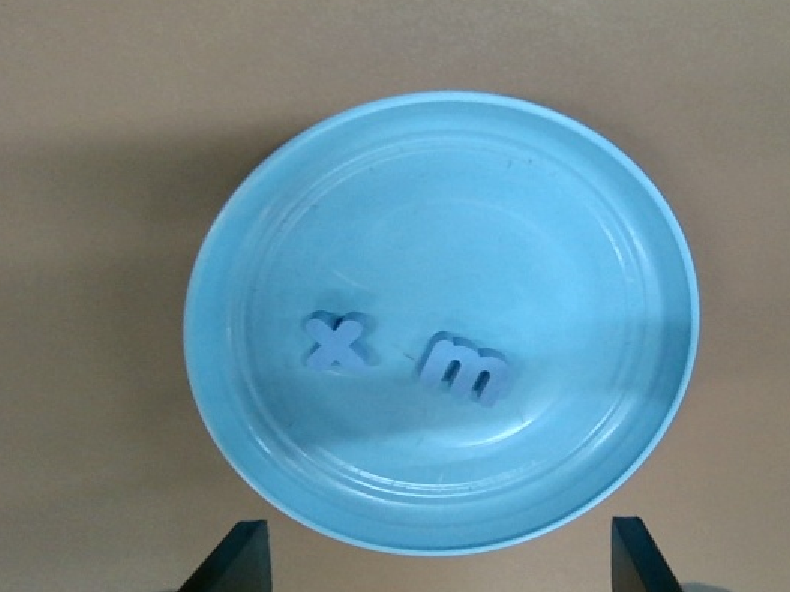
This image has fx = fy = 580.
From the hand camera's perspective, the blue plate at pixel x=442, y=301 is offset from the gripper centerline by six centimetres up.
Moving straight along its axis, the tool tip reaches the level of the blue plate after eight centimetres.
